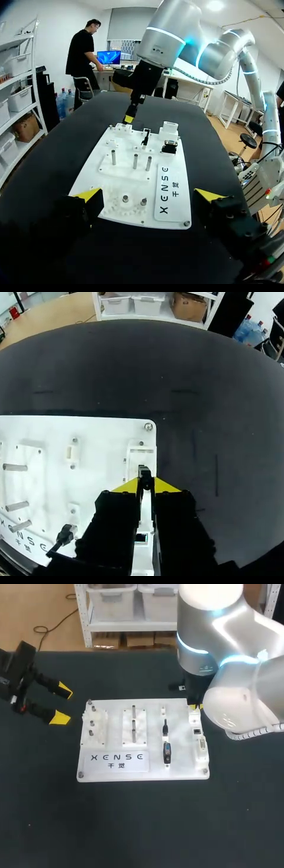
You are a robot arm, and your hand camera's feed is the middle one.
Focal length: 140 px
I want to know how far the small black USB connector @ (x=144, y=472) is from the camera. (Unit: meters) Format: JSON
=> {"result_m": 0.124}
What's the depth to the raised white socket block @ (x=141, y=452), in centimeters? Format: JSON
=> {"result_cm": 13.1}
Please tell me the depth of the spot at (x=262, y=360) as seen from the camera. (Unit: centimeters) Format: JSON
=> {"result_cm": 21.3}
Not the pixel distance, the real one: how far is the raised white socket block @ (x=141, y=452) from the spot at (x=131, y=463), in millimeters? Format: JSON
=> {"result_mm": 15}
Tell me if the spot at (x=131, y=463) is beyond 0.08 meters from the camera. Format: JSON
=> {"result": true}
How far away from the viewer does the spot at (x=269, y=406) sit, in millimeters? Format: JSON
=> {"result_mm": 181}
